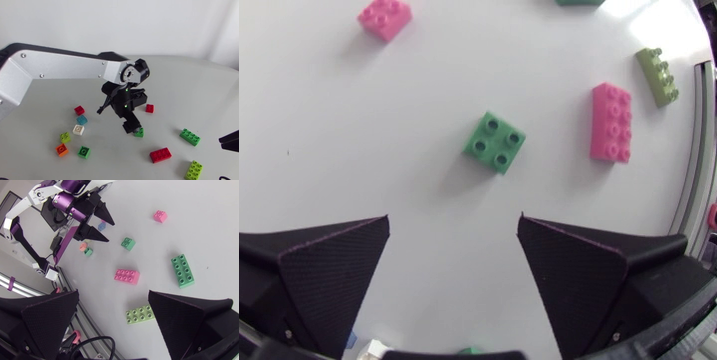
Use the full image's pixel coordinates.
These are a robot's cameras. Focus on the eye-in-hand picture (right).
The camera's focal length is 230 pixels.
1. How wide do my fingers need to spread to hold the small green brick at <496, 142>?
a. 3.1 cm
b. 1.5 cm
a
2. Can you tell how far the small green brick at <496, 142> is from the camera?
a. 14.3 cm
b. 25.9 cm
a
